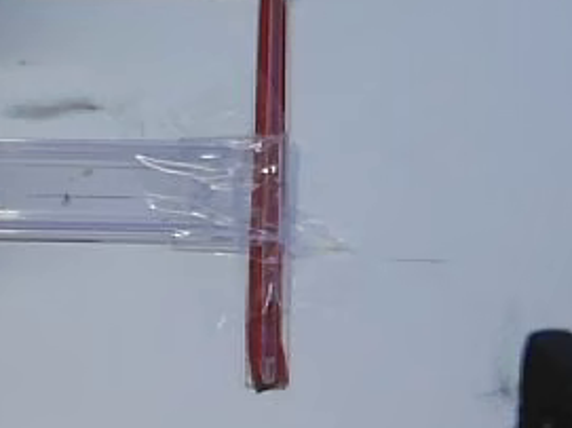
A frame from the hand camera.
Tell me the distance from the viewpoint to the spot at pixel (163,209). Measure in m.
0.318

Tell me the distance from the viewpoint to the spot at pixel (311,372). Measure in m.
0.292

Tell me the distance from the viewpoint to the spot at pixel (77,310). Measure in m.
0.300

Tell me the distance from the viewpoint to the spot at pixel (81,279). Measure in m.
0.305

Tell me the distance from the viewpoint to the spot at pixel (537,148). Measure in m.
0.335

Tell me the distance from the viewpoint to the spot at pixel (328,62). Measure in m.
0.350

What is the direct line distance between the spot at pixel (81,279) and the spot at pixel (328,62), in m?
0.113

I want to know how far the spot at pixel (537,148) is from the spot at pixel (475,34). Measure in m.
0.050

